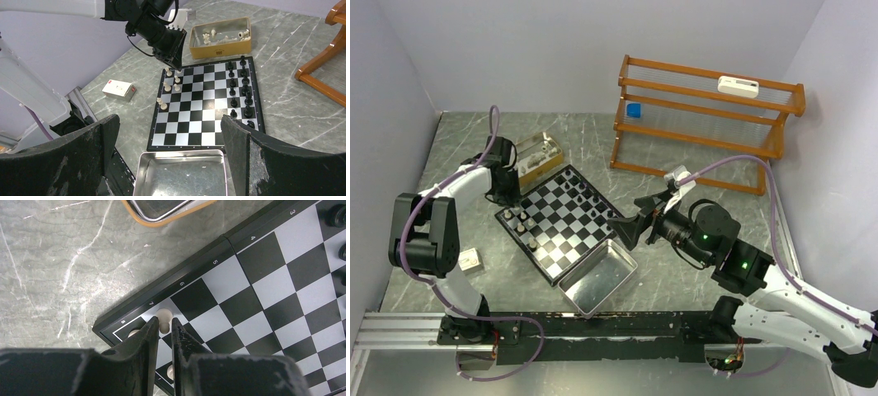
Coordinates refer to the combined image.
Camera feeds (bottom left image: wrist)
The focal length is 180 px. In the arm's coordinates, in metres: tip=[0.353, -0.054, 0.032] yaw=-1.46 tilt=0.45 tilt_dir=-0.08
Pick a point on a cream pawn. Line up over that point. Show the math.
Cream pawn: pixel (164, 314)
Spot straight below the gripper: (165, 319)
Offset right in the image ≈ -0.001 m
Offset up in the image ≈ 0.002 m
Image right, in the arm's axes = (cos(yaw), sin(yaw)) = (cos(-1.46), sin(-1.46)) = (0.111, -0.994)
Image up, in the arm's axes = (-sin(yaw), cos(yaw)) = (0.994, 0.111)
Move = offset right × image right + offset up × image up = -0.001 × (0.111, -0.994) + 0.002 × (0.994, 0.111) = (0.002, 0.001) m
Target = tip + move = (0.353, -0.054) + (0.002, 0.001) = (0.355, -0.053) m
Length of the move = √(0.002² + 0.001²) = 0.002 m
Lined up to begin with (within 0.02 m)? 0.002 < 0.02, so yes
